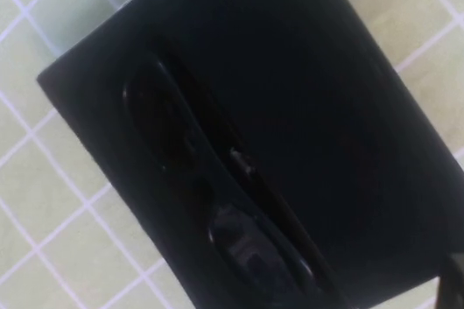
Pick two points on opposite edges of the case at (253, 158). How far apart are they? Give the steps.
Real size ≈ 13.2 cm
Edges: (146, 231), (391, 65)
Apparent size = sqrt((391 - 146)^2 + (231 - 65)^2) = 296 px
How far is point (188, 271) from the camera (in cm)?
24.8
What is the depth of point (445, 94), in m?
0.248
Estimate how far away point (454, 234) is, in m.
0.205
